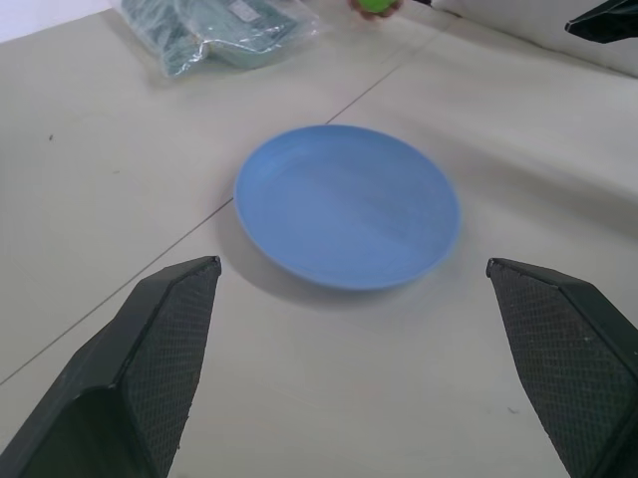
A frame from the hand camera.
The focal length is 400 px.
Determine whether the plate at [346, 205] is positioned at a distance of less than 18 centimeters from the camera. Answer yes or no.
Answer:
No.
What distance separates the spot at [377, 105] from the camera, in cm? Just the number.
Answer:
48.0
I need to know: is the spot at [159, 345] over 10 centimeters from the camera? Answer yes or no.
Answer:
No.
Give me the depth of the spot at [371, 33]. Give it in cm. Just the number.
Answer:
60.2
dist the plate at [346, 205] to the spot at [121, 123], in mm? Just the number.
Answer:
263
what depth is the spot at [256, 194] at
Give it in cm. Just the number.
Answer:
34.8
